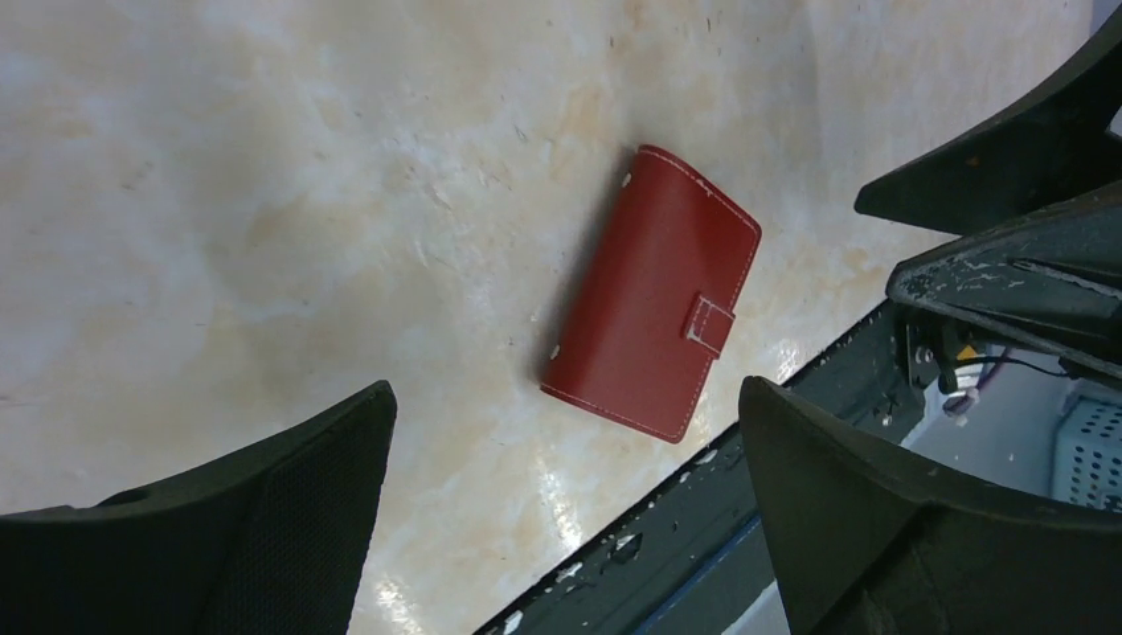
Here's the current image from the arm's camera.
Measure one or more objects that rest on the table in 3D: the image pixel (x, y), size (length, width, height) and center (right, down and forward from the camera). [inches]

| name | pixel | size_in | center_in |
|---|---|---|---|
| red leather wallet | [641, 339] | [4.0, 2.7, 1.0] | [1.5, -0.3, 9.3] |

